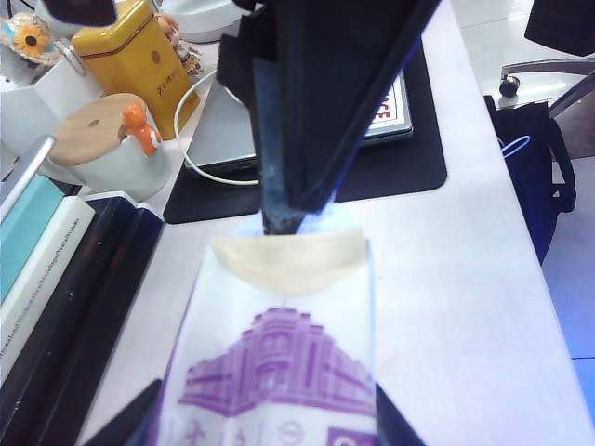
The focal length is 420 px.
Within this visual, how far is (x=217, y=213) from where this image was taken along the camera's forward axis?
0.399m

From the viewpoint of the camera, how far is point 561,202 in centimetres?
104.8

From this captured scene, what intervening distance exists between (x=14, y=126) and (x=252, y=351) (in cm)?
50.9

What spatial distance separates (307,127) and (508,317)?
0.219 meters

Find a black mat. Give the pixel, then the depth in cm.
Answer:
(409, 167), 36.8 cm

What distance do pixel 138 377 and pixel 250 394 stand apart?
10.35 inches

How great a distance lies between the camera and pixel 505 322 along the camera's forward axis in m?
0.262

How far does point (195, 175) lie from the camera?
0.435m

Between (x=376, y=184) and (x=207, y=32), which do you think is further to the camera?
(x=207, y=32)

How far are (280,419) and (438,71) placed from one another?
445 millimetres

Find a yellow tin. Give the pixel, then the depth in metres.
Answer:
[131,56], 0.444 metres

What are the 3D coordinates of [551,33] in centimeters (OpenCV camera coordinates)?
(58.6, -45.3, 100.5)

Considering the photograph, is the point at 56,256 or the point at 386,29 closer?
the point at 386,29

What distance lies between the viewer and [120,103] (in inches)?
16.84

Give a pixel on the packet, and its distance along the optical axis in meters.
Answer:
(280,373), 0.089 meters

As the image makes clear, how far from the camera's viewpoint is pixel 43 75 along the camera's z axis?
43.3cm

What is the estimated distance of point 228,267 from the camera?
0.385 ft

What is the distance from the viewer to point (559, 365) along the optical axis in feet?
0.784

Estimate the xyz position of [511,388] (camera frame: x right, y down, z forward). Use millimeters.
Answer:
(116, 92, 238)

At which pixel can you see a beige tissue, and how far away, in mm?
[289, 261], 113 mm

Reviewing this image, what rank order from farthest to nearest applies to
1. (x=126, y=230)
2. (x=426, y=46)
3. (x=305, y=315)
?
(x=426, y=46), (x=126, y=230), (x=305, y=315)
